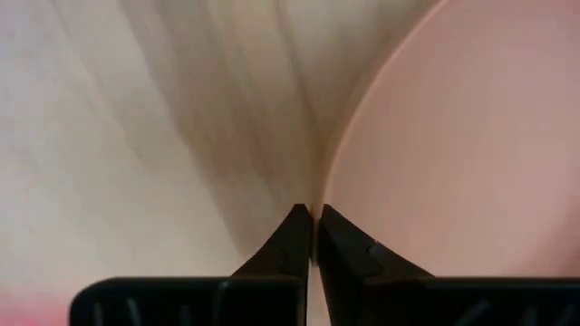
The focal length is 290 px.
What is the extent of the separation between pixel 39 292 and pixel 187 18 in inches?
5.18

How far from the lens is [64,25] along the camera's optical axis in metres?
0.10

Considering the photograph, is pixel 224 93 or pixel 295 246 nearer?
pixel 295 246

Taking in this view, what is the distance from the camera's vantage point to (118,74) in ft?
0.34

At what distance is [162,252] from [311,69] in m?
0.10

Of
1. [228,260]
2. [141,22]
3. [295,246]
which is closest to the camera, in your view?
[295,246]

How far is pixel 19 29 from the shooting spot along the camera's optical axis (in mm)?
95

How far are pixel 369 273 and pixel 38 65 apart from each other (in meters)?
0.12

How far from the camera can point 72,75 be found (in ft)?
0.34

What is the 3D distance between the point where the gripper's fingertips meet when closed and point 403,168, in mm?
42

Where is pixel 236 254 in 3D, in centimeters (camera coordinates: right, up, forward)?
(-2.6, -4.3, 14.0)

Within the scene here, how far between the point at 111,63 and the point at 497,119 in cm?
15.4

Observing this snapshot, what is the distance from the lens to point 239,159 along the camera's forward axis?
12.5 centimetres

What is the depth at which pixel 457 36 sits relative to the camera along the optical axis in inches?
4.22

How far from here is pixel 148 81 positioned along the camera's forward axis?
10.8cm

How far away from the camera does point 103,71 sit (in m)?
0.10

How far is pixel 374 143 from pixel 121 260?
12.0cm

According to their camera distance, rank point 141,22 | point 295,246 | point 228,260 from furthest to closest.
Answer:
1. point 228,260
2. point 141,22
3. point 295,246

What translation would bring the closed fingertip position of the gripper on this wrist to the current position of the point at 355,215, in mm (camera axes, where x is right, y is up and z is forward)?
(16, -2, 10)

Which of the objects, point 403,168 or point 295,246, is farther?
point 403,168

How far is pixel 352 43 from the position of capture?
0.12m

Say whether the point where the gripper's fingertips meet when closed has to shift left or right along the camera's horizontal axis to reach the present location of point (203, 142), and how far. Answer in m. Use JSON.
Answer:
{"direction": "left", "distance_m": 0.046}

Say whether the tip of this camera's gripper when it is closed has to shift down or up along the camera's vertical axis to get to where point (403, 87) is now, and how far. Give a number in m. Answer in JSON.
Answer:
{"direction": "up", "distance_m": 0.048}

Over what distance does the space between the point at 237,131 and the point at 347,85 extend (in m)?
0.05

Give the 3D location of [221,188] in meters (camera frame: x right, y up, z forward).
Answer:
(-0.030, -0.011, 0.128)

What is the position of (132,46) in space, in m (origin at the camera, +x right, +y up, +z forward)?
(-0.056, 0.042, 0.103)
